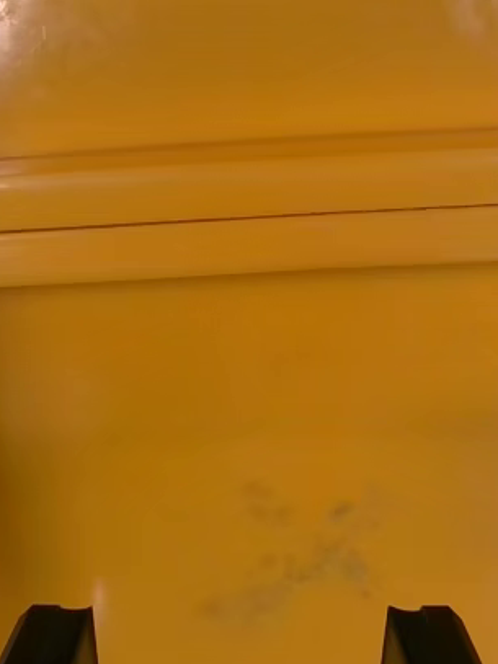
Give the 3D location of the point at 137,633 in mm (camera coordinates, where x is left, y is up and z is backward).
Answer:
(50, -136, -292)

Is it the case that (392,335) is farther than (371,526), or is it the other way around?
(371,526)

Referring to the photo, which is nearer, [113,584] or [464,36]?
[464,36]

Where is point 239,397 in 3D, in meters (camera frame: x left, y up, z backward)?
(0.004, -0.026, -0.258)

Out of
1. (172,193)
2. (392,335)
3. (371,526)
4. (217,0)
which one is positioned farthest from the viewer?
(371,526)

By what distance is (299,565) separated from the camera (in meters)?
0.28

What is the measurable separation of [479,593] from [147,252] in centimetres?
21.2

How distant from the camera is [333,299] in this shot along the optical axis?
24.5 centimetres

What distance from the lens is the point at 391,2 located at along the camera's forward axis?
8.43 inches

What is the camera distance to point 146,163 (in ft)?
0.57

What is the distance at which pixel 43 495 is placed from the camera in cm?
27.4

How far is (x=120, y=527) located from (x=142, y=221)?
15.5cm

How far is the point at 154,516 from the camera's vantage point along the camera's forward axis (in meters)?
0.28

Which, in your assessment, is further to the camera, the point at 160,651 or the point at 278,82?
the point at 160,651

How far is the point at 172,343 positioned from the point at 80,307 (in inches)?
1.50

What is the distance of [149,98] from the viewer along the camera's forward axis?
225mm

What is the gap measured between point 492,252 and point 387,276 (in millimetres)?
69

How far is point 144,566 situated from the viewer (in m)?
0.28

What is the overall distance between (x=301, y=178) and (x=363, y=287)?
0.268 feet

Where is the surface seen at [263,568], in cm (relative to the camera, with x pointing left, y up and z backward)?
(-0.6, -10.2, -28.0)

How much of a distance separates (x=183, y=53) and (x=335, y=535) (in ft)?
0.66

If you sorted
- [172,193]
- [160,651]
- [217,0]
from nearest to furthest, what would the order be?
[172,193] < [217,0] < [160,651]

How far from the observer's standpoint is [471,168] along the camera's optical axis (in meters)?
0.17
